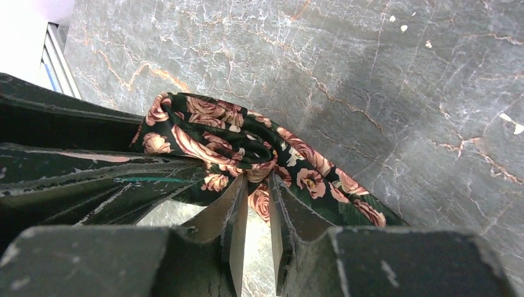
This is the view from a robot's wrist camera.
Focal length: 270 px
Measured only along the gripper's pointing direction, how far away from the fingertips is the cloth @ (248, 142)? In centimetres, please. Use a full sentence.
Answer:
Along where the gripper points, the separation between its tips and the cloth is 1.3 centimetres.
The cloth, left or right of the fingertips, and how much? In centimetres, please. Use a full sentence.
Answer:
For the fingers to line up with the cloth, the hand should shift 0.5 centimetres left.
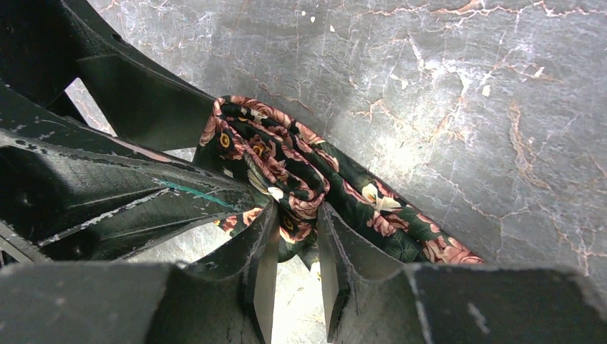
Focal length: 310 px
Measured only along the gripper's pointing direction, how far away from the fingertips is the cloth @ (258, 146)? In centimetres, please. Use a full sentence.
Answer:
Along where the gripper points, the separation between its tips and the cloth is 2.4 centimetres.
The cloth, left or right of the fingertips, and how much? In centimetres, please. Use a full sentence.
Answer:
For the fingers to line up with the cloth, the hand should shift 2.0 centimetres left.
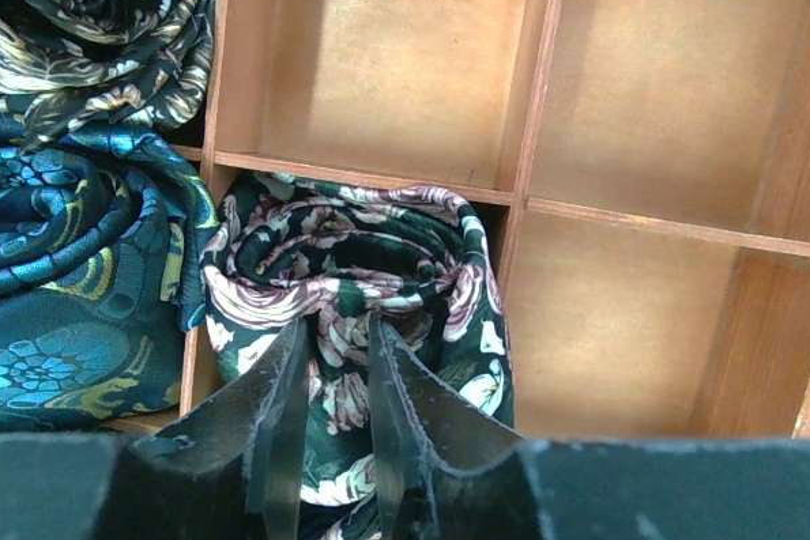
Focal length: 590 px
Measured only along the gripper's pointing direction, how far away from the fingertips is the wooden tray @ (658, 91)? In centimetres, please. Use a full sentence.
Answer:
Along where the gripper points, the separation between its tips and the wooden tray is 7.8 centimetres.
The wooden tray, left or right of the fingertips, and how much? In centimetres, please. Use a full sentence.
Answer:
For the fingers to line up with the wooden tray, the hand should shift 10.1 centimetres right.
